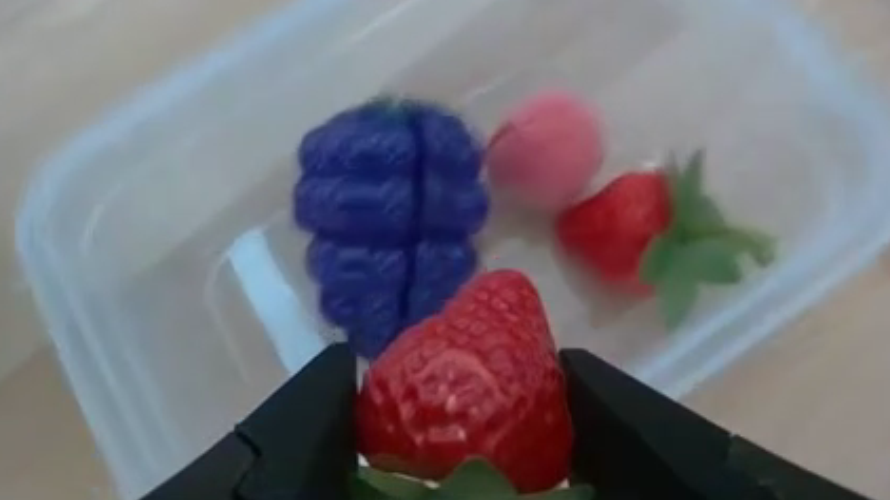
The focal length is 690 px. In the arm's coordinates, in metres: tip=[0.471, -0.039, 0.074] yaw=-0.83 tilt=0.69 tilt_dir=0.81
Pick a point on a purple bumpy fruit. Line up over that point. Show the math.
Purple bumpy fruit: at (391, 218)
Where the gripper would land: (471, 385)
Gap right in the image ≈ -0.015 m
Gap up in the image ≈ 0.042 m
Image right, in the arm's axes = (cos(yaw), sin(yaw)) = (cos(-0.83), sin(-0.83)) = (0.675, -0.738)
Image up, in the arm's axes = (-sin(yaw), cos(yaw)) = (0.738, 0.675)
Move = gap right × image right + gap up × image up = -0.015 × (0.675, -0.738) + 0.042 × (0.738, 0.675) = (0.021, 0.039) m
Goal = tip + move = (0.471, -0.039) + (0.021, 0.039) = (0.492, 0.000) m
Length of the move = √(0.021² + 0.039²) = 0.044 m
Lined up to begin with (within 0.02 m)? 0.044 ≥ 0.02, so no
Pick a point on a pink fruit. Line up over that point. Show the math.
Pink fruit: at (547, 150)
Where the gripper would land: (471, 385)
Gap right in the image ≈ 0.022 m
Gap up in the image ≈ 0.068 m
Image right, in the arm's axes = (cos(yaw), sin(yaw)) = (cos(-0.83), sin(-0.83)) = (0.675, -0.738)
Image up, in the arm's axes = (-sin(yaw), cos(yaw)) = (0.738, 0.675)
Move = gap right × image right + gap up × image up = 0.022 × (0.675, -0.738) + 0.068 × (0.738, 0.675) = (0.065, 0.030) m
Goal = tip + move = (0.471, -0.039) + (0.065, 0.030) = (0.536, -0.009) m
Length of the move = √(0.065² + 0.030²) = 0.072 m
Lined up to begin with (within 0.02 m)? 0.072 ≥ 0.02, so no
